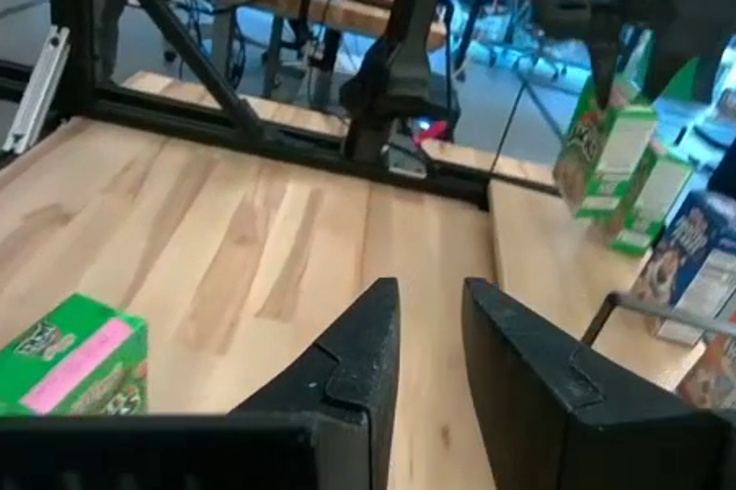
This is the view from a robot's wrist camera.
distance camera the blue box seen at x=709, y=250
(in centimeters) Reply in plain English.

The estimated depth of the blue box seen at x=709, y=250 from the camera is 44cm.

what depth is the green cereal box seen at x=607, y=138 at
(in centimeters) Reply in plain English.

Along the camera's viewing axis, the green cereal box seen at x=607, y=138 is 47cm out.

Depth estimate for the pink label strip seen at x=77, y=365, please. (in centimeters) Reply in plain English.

The range from the camera to the pink label strip seen at x=77, y=365 is 23cm.

